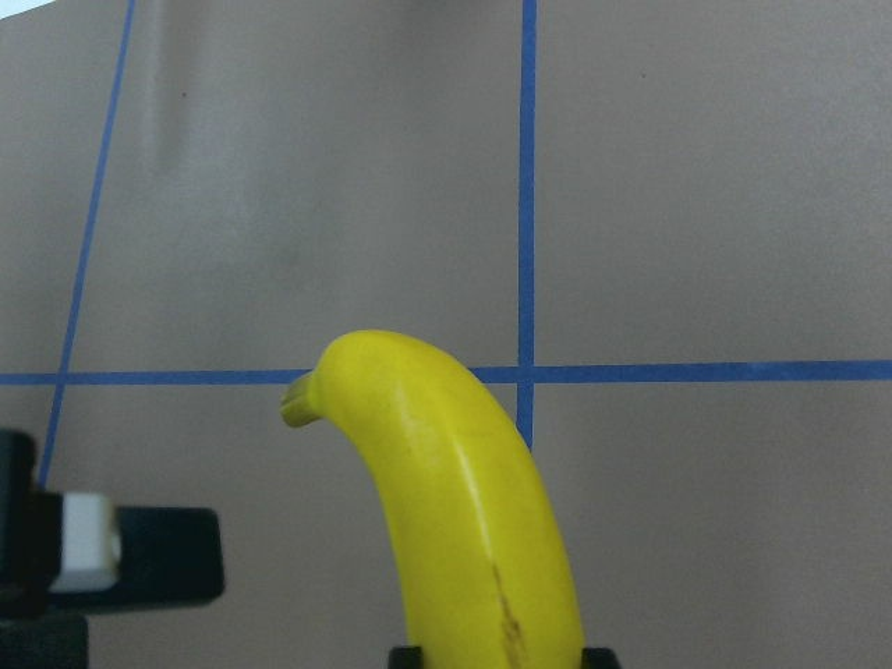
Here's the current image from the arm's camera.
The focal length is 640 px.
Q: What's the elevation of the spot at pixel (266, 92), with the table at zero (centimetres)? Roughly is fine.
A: 0
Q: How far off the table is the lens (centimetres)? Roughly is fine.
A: 37
